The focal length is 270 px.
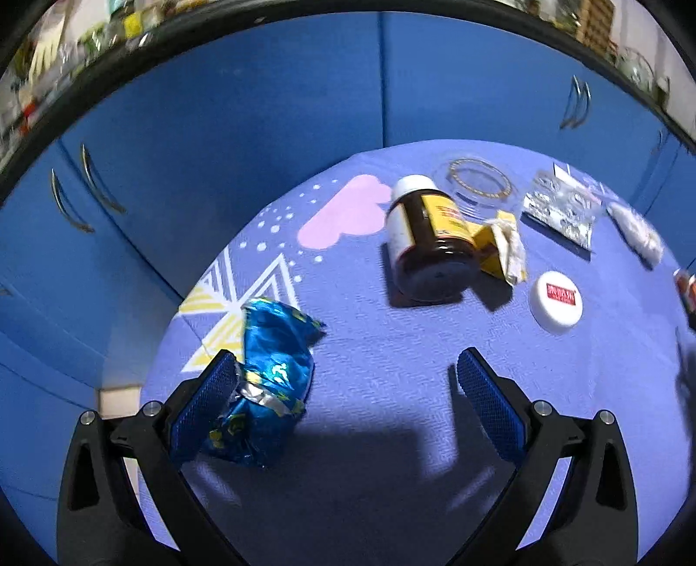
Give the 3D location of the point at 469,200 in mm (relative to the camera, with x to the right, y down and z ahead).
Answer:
(94, -61, 184)

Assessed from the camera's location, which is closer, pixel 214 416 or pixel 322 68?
pixel 214 416

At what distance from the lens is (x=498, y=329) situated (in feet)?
0.428

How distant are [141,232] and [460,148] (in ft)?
1.326

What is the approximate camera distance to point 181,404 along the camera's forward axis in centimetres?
6.6

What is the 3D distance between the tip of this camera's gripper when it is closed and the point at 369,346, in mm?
12

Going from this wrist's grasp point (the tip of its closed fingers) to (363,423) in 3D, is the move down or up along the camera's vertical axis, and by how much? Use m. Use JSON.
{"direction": "down", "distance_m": 0.031}

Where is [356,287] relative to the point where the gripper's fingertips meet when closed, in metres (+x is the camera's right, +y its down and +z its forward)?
(0.006, -0.030, 0.021)

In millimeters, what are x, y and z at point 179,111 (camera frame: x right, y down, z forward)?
(-166, -167, 188)

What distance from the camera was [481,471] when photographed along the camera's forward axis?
90 millimetres

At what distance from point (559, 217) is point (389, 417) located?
0.210m

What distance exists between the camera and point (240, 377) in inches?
3.92

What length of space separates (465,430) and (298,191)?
0.196 m

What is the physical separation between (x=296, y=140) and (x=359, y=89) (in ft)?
0.295

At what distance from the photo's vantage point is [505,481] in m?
0.084

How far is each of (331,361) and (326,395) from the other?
1.8cm

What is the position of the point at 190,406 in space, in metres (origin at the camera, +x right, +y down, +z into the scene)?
(-0.049, 0.040, 0.067)

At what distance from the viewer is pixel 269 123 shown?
23.7 cm

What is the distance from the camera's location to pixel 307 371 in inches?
4.52

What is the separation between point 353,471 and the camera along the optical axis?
0.098m

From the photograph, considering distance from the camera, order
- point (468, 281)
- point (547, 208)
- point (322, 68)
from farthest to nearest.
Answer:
point (322, 68)
point (547, 208)
point (468, 281)

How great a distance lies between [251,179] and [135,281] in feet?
0.885

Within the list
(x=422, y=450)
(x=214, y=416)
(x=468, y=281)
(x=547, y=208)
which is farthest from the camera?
(x=547, y=208)

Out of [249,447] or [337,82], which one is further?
[337,82]

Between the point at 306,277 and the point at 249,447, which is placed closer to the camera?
the point at 249,447

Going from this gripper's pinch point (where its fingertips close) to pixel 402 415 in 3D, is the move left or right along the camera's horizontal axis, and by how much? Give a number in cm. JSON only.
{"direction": "right", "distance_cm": 2.6}

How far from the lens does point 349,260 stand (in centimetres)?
16.2
